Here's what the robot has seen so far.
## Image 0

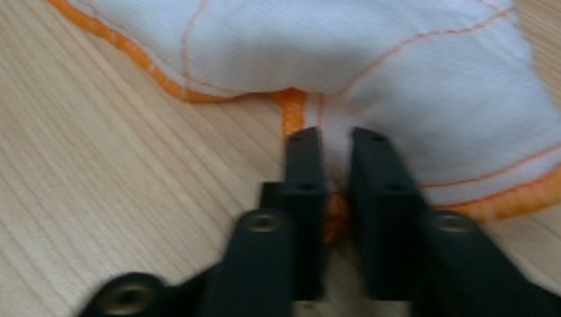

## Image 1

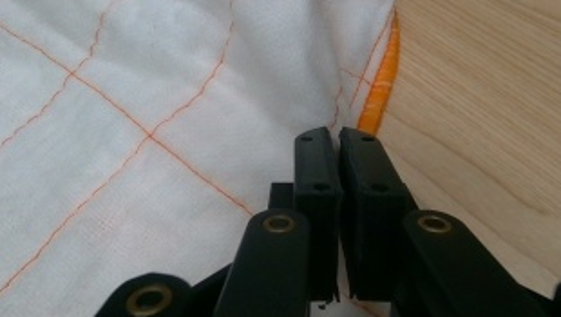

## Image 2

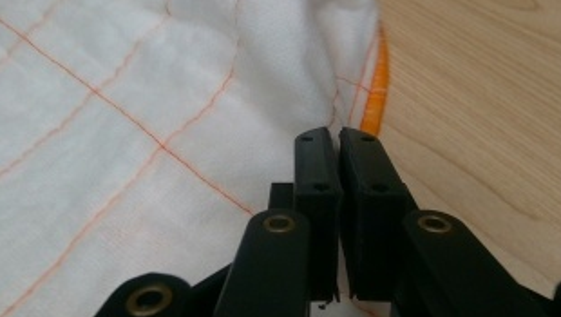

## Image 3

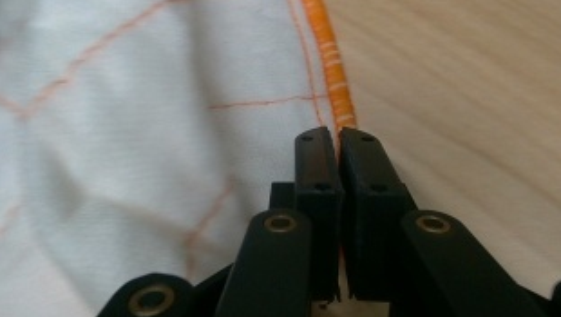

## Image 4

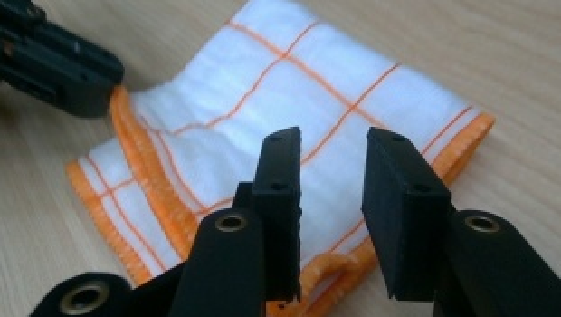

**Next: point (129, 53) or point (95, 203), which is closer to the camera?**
point (95, 203)

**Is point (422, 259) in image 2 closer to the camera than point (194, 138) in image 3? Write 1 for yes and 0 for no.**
1

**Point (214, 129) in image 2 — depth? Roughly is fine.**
5 inches

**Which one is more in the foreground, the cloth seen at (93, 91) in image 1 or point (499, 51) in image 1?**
the cloth seen at (93, 91) in image 1

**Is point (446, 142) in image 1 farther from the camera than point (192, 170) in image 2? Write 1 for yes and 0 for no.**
1

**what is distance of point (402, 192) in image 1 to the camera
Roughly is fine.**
3 inches

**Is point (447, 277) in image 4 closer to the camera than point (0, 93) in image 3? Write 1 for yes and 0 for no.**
1

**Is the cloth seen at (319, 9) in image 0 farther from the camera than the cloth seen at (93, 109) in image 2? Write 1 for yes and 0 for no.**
0

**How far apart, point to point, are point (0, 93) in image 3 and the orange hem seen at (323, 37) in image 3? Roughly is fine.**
4 inches

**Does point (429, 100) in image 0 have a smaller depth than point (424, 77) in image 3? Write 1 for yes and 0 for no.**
1

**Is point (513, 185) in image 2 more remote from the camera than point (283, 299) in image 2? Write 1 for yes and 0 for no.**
1

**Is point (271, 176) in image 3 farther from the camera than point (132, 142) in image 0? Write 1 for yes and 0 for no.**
0

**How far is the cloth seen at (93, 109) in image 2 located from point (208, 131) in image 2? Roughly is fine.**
2 inches

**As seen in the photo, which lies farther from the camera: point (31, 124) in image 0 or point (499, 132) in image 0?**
point (31, 124) in image 0

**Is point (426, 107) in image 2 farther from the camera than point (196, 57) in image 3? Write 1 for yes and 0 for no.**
1

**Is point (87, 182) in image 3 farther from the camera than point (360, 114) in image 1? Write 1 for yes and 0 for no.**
0

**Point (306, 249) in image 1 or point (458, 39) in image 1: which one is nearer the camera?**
point (306, 249) in image 1

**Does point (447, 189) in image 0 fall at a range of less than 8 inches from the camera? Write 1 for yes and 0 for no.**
1

